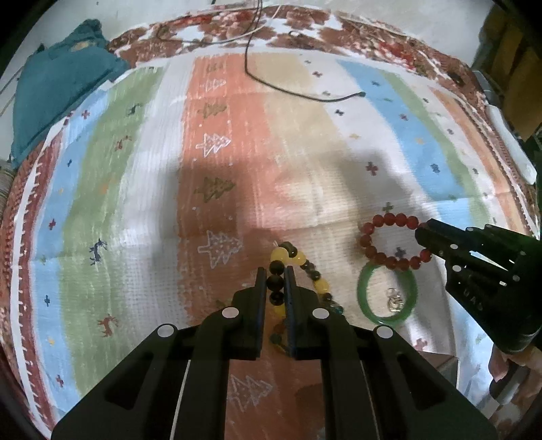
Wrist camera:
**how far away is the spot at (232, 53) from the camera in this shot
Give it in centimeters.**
32 cm.

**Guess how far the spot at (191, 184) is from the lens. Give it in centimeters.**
21 cm.

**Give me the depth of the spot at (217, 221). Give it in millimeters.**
193 mm.

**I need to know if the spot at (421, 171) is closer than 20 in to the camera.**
Yes.

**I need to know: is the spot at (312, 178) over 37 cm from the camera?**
No.

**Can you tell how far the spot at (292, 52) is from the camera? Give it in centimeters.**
35 cm.

